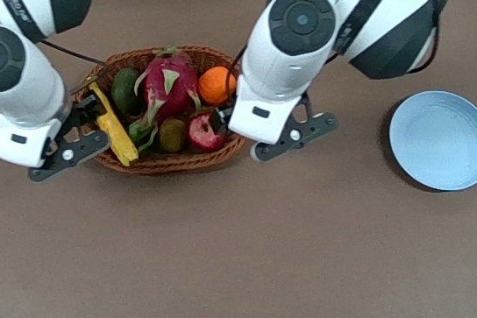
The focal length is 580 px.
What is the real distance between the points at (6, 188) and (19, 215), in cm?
6.0
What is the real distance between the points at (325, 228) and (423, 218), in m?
0.182
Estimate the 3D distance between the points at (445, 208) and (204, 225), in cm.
45.0
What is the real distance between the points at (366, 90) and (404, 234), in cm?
28.8
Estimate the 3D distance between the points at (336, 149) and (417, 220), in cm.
19.4
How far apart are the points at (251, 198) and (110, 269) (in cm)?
29.0
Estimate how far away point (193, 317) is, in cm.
101.0
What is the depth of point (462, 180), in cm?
106.8
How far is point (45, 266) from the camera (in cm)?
104.7
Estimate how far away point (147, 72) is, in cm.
107.2
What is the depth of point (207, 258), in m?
1.046
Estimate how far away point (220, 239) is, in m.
1.060
